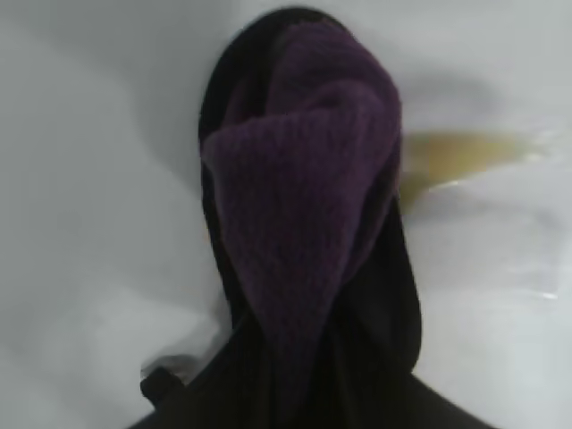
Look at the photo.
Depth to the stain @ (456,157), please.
11.9 centimeters
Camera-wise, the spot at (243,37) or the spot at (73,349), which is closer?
the spot at (243,37)
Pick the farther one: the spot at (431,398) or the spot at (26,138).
the spot at (26,138)
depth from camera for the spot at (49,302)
15.7 centimeters
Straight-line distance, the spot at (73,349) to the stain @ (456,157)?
14.1 centimeters
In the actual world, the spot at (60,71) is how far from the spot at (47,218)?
4.7 centimeters
